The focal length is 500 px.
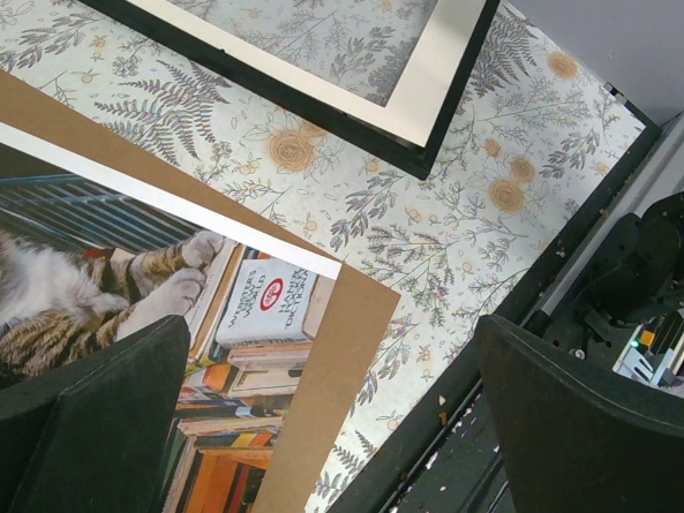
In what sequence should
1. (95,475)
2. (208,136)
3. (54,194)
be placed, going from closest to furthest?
(95,475) < (54,194) < (208,136)

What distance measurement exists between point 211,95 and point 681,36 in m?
0.548

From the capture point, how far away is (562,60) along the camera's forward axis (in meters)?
0.597

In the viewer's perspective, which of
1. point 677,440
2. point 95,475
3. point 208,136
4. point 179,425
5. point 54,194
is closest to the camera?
point 677,440

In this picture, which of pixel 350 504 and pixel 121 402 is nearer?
pixel 121 402

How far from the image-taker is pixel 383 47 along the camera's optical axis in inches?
20.94

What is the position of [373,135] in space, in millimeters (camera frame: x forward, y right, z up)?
(476, 30, 116)

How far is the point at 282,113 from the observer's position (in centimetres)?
46.9

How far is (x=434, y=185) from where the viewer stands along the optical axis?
0.484 metres

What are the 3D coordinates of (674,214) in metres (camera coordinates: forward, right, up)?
(0.376, 0.254, 0.032)

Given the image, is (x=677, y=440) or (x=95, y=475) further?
(x=95, y=475)

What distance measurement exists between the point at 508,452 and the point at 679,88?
2.226ft

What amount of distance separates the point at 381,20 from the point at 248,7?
145mm

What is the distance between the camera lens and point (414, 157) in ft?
1.550

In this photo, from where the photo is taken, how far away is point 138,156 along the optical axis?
0.417 metres

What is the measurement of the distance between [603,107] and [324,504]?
0.533 metres

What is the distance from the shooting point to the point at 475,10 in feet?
1.924

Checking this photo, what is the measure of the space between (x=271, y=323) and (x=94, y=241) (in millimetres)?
151

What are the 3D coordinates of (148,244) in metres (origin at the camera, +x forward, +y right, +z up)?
(0.391, -0.153, 0.009)

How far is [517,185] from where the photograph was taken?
1.671 ft

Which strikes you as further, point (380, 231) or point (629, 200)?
point (629, 200)

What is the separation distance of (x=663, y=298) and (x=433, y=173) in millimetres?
226

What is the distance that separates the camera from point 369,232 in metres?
0.447
